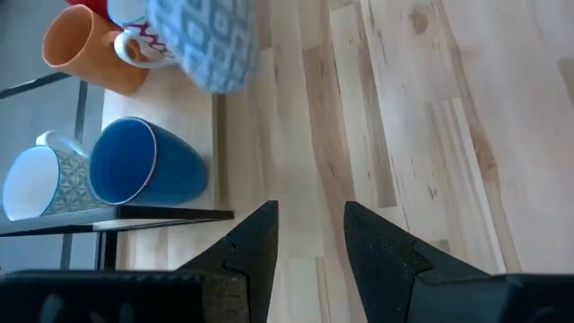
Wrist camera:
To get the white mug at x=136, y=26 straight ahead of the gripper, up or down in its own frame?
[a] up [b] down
[a]
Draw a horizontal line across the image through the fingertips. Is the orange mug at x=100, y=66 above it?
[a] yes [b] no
[a]
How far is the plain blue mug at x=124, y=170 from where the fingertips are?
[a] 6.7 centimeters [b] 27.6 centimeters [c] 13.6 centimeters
[b]
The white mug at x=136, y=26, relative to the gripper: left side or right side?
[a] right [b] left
[b]
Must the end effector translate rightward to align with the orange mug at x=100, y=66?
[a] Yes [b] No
[b]
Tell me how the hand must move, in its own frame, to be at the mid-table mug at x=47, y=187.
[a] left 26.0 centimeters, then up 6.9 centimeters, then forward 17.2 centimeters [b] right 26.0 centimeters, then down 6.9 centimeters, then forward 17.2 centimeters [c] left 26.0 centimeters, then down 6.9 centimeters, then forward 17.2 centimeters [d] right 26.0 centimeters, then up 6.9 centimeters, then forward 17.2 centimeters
[c]
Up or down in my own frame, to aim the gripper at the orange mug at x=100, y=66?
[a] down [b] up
[b]
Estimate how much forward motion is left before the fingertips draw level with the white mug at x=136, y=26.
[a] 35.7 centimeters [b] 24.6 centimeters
[b]
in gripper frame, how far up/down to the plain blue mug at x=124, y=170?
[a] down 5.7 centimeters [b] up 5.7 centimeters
[a]
